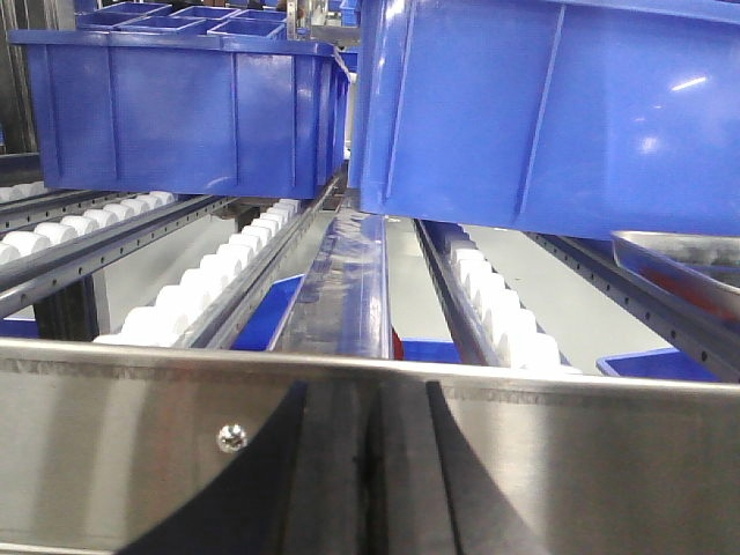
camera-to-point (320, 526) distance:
7.1 centimeters
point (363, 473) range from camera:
8.6 centimeters
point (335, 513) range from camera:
7.3 centimeters
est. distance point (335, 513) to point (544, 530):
11.3 centimeters
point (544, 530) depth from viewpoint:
16.1 centimeters
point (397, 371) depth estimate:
15.4 centimeters
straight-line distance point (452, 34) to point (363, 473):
37.8 centimeters
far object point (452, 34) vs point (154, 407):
Point (452, 34)
